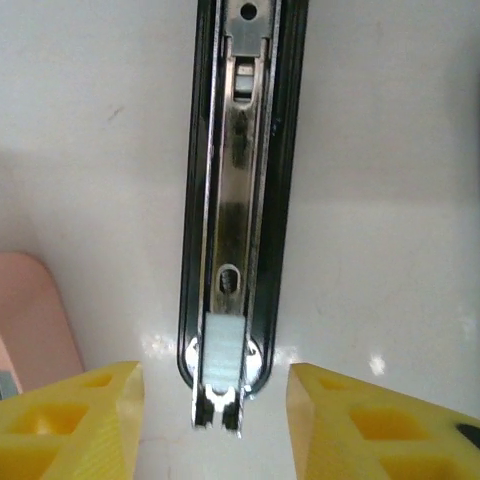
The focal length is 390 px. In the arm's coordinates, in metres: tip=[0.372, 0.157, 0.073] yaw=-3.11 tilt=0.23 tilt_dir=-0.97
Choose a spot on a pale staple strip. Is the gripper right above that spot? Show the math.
Pale staple strip: at (222, 345)
Spot straight below the gripper: (225, 331)
Error right in the image ≈ -0.001 m
Error up in the image ≈ -0.005 m
Image right, in the arm's axes = (cos(yaw), sin(yaw)) = (cos(-3.11), sin(-3.11)) = (-1.000, -0.032)
Image up, in the arm's axes = (-sin(yaw), cos(yaw)) = (0.032, -1.000)
Move = error right × image right + error up × image up = -0.001 × (-1.000, -0.032) + (-0.005) × (0.032, -1.000) = (0.001, 0.005) m
Goal = tip + move = (0.372, 0.157) + (0.001, 0.005) = (0.373, 0.162) m
Distance to move = √(0.001² + 0.005²) = 0.005 m
Lined up (within 0.02 m)? 0.005 < 0.02, so yes
